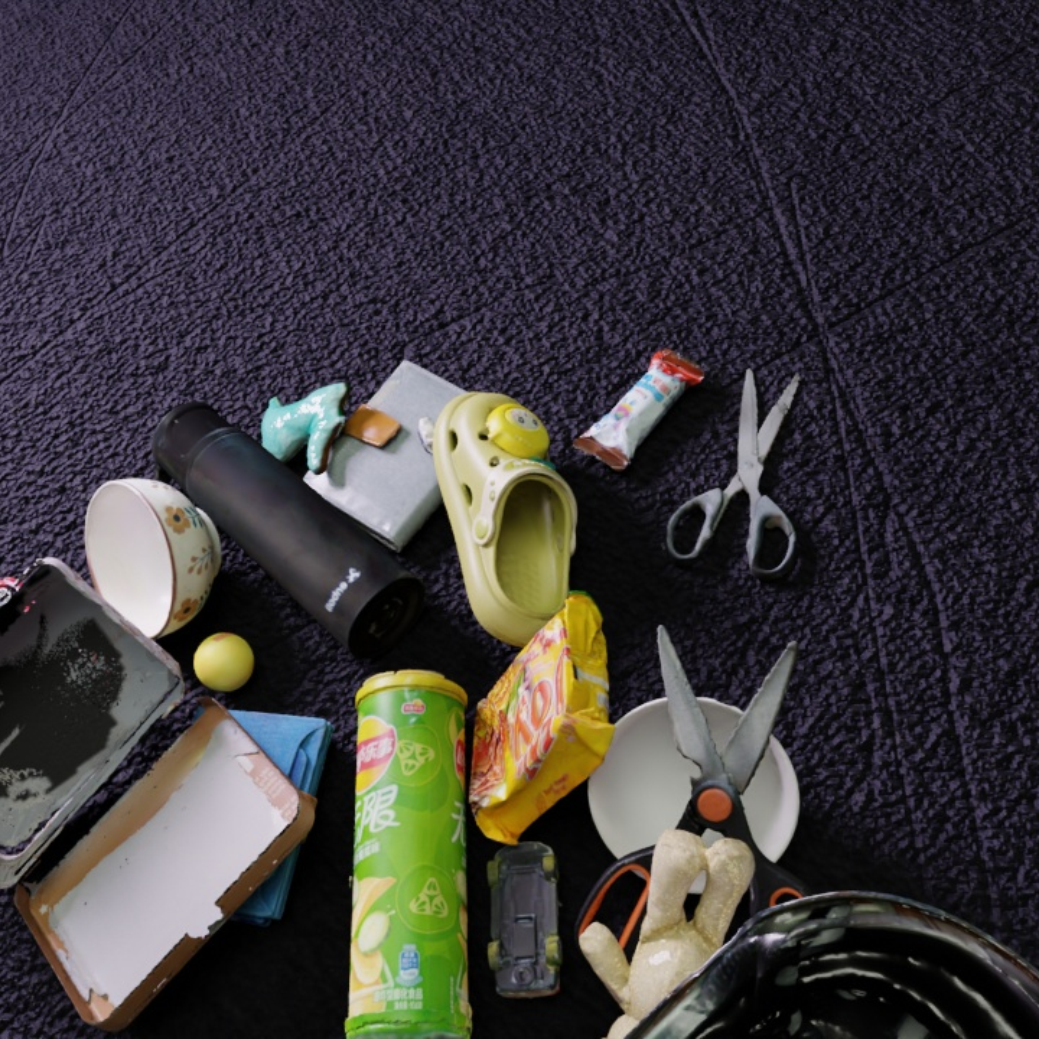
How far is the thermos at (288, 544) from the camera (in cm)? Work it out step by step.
Edge pixels: (163, 416), (406, 633)
True size parallel to the image plane ≈ 23.2 cm
Size in the image = sqrt((406 - 163)^2 + (633 - 416)^2) = 326 px
Focal length ≈ 1320 px
Depth = focal length * true size / size in the image = 1320 * 23.2 / 326 = 93.9 cm
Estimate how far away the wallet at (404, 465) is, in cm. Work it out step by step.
Edge pixels: (459, 386), (351, 516)
True size parallel to the image plane ≈ 12.3 cm
Size in the image = sqrt((459 - 351)^2 + (516 - 386)^2) = 169 px
Depth = focal length * true size / size in the image = 1320 * 12.3 / 169 = 96.1 cm
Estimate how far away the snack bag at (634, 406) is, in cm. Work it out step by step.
Edge pixels: (682, 357), (596, 457)
True size parallel to the image plane ≈ 9.5 cm
Size in the image = sqrt((682 - 596)^2 + (457 - 357)^2) = 132 px
Depth = focal length * true size / size in the image = 1320 * 9.5 / 132 = 95.0 cm
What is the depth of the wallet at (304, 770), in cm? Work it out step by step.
Edge pixels: (278, 713), (278, 920)
True size parallel to the image plane ≈ 13.3 cm
Size in the image = 920 - 713 = 207 px
Depth = focal length * true size / size in the image = 1320 * 13.3 / 207 = 84.8 cm
